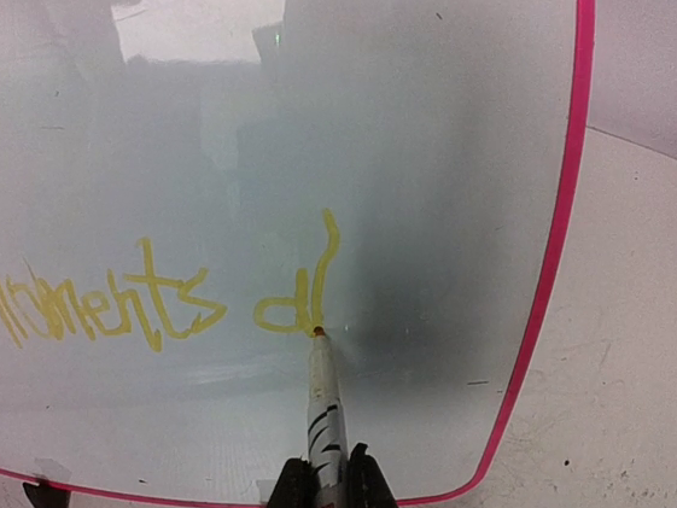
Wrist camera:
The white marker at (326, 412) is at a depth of 4.1 inches.
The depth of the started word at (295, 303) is 5.5 inches.
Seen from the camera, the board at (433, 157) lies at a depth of 4.6 inches.
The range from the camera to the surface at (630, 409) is 9.7 inches.
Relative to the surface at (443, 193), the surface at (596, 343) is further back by 6.2 inches.
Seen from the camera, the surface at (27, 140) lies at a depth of 4.1 inches.
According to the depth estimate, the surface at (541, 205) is 5.0 inches from the camera.
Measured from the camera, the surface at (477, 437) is 7.3 inches away.
